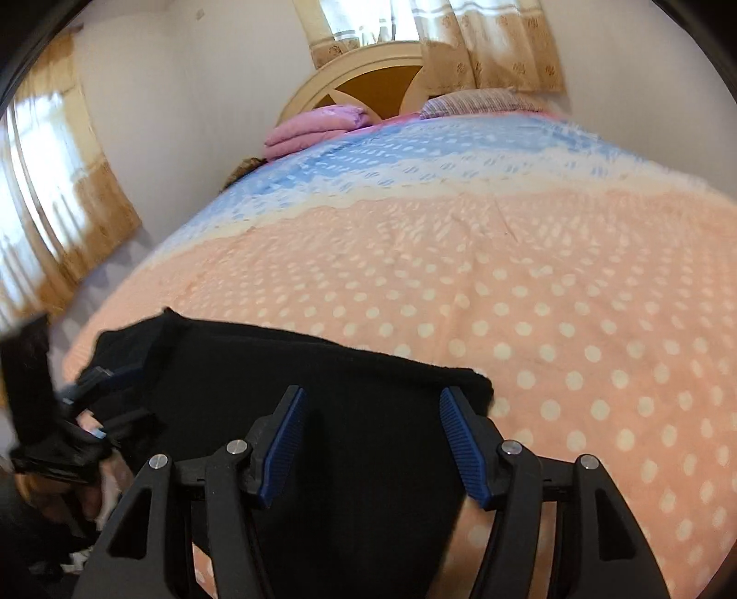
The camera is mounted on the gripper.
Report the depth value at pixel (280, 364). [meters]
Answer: Somewhere near 0.155 meters.
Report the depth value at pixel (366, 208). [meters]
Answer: Somewhere near 0.352 meters.
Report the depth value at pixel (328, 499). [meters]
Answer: Somewhere near 0.096 meters.
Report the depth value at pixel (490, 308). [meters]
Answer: Somewhere near 0.148 meters.
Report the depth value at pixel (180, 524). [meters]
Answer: Somewhere near 0.047 meters.
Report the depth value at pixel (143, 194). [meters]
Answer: Somewhere near 1.322 meters.
